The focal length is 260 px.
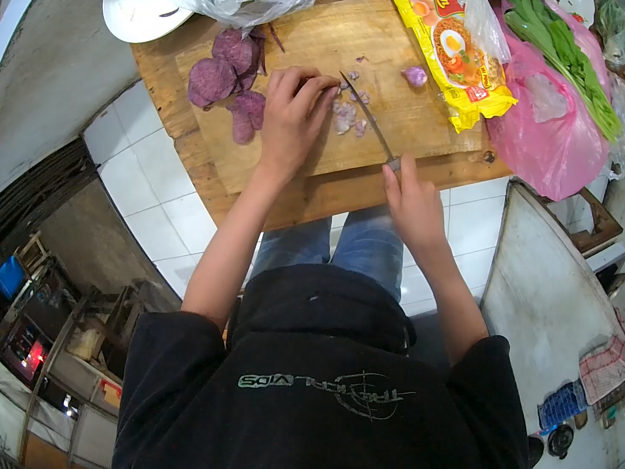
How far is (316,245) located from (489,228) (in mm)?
1332

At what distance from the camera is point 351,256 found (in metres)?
0.538

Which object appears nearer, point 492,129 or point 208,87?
point 208,87

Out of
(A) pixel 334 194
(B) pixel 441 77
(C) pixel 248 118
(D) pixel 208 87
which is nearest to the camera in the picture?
(B) pixel 441 77

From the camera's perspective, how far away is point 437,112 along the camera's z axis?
29.3 cm

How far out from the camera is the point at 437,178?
0.392 metres

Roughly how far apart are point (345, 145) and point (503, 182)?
136.7 cm

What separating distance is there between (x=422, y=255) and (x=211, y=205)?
360mm

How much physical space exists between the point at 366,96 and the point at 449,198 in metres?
1.127

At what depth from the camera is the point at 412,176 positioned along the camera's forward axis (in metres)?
0.307

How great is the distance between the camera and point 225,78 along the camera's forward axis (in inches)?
10.18

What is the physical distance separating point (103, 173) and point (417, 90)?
1627 millimetres

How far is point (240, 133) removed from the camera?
12.49 inches

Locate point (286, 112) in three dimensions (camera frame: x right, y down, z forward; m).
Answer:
(-0.028, -0.128, 0.252)

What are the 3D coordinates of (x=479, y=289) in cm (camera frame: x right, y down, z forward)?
(125.2, 42.5, 164.2)

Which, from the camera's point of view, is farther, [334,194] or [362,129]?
[334,194]

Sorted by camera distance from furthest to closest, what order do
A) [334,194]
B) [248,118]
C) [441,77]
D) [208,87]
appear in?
[334,194]
[248,118]
[208,87]
[441,77]

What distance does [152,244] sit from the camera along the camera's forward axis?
1542 millimetres

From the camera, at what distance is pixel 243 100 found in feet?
0.939

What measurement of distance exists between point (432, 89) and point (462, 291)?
27.6 cm

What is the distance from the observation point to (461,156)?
0.364 metres

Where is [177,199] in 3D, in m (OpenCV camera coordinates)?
(-0.807, -0.205, 1.398)
